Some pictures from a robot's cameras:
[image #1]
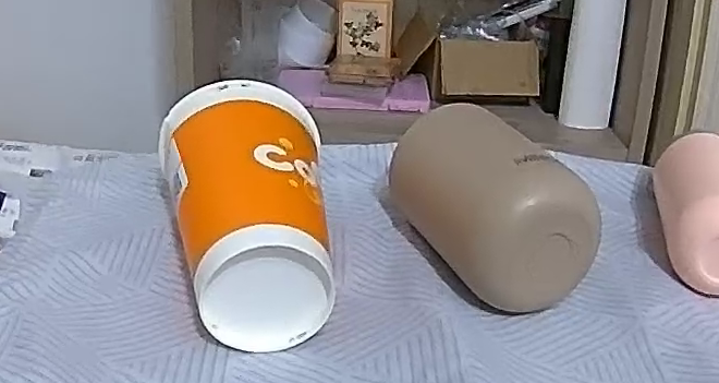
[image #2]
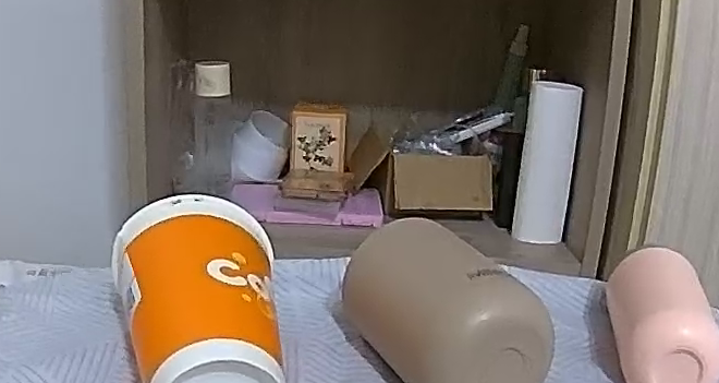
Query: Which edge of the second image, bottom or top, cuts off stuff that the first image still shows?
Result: bottom
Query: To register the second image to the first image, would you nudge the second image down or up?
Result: up
